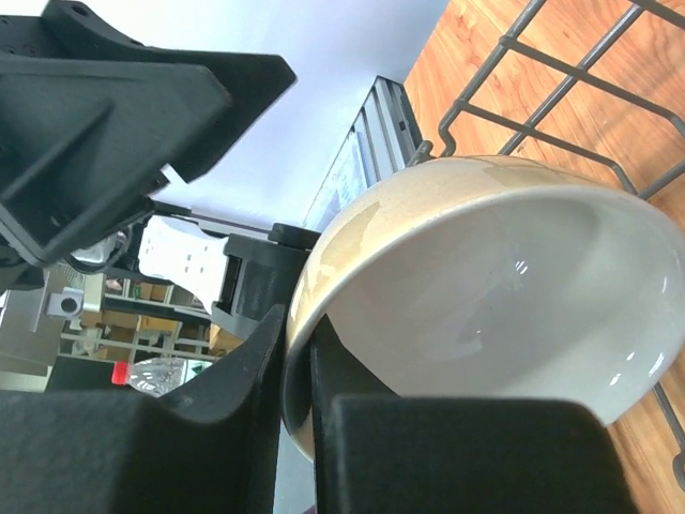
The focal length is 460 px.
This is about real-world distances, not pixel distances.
line length point x=541, y=324 to point x=416, y=393 ... 5 cm
point x=483, y=50 → point x=113, y=460 length ... 39 cm
point x=541, y=324 or point x=436, y=31 in front ... point x=541, y=324
point x=419, y=369 distance from lens ... 18 cm
point x=113, y=460 distance from lens ... 3 cm
distance from camera to point x=416, y=393 ... 18 cm
camera range to point x=483, y=50 ... 36 cm
direct distance point x=436, y=31–point x=324, y=92 ... 17 cm
